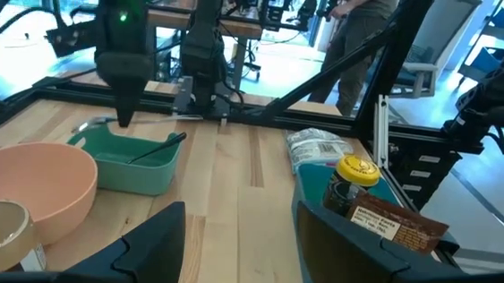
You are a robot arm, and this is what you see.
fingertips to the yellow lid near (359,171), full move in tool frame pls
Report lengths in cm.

Right by 15.2 cm / down by 6.7 cm / forward by 21.6 cm

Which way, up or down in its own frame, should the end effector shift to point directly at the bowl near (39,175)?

Down

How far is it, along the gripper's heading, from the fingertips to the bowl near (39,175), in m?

About 0.253 m

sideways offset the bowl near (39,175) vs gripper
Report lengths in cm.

Left by 24.7 cm

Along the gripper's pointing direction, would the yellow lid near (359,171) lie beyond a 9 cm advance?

Yep

